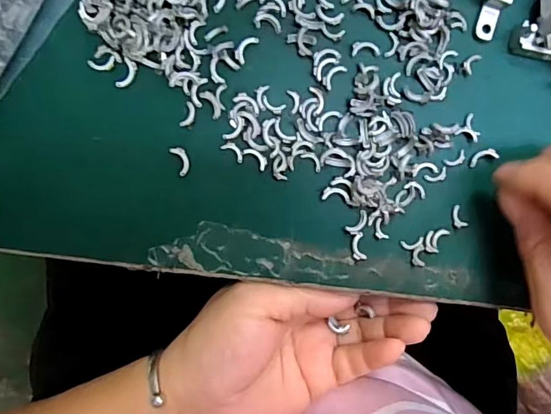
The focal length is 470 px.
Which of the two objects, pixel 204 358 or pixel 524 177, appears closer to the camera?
pixel 524 177

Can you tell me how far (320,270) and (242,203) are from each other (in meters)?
0.05

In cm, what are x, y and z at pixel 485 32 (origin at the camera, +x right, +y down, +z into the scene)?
(9.8, -8.2, 21.9)

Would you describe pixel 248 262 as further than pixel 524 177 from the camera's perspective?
Yes

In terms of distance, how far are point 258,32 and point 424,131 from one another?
0.291 feet

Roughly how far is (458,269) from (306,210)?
0.08 meters

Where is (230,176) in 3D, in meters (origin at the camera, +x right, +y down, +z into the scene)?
(-0.020, -0.014, 0.221)

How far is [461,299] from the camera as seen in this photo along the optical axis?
230 millimetres

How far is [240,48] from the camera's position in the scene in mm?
215

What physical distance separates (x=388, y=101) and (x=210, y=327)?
0.444 feet

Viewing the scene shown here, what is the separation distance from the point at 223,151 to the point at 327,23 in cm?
7.5

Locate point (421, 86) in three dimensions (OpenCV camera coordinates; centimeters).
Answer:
(6.8, -5.6, 21.9)

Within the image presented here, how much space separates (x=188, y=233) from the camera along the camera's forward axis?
0.22m

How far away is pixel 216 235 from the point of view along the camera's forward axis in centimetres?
22.4

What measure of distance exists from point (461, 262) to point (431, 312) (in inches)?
1.20

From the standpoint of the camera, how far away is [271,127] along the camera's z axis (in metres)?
0.22

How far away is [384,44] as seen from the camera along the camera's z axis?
0.716ft

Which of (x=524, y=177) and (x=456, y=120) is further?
(x=456, y=120)

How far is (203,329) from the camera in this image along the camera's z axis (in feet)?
0.74

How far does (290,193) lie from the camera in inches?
8.78

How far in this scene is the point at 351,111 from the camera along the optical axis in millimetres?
218
